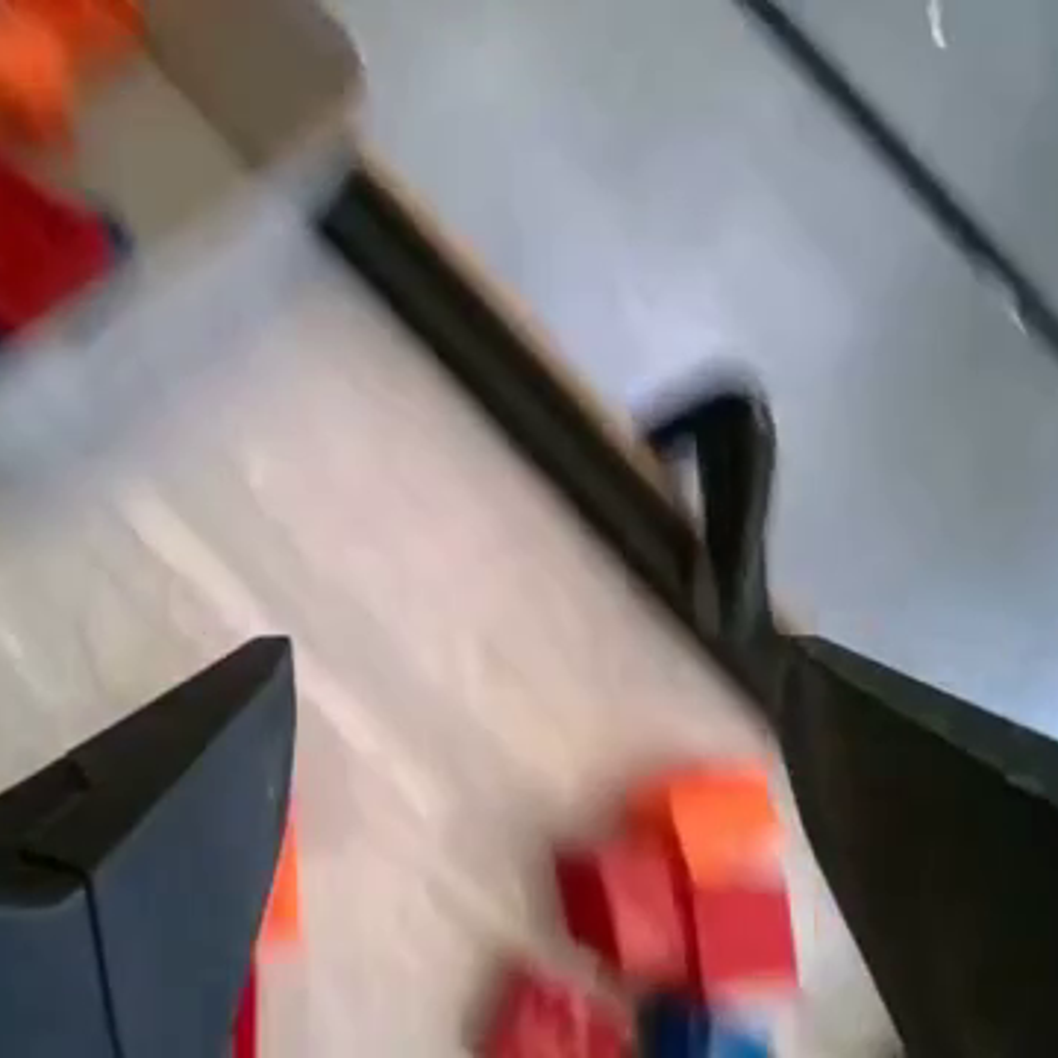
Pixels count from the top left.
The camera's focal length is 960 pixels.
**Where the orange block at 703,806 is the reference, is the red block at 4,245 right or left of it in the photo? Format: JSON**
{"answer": "left"}

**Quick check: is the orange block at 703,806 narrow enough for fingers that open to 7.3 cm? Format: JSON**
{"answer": true}

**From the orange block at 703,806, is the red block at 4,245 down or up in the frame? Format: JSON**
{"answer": "up"}

